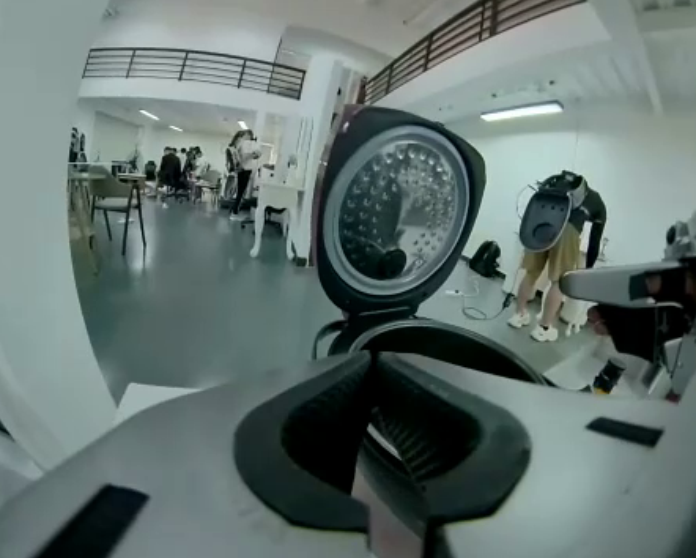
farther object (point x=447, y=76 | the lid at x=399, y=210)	point x=447, y=76
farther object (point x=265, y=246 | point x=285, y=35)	point x=285, y=35
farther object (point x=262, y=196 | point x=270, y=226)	point x=270, y=226
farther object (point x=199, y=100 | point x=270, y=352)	point x=199, y=100
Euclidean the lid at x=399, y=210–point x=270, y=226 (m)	3.6
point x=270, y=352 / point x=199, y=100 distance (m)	5.6
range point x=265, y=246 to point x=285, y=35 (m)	5.2
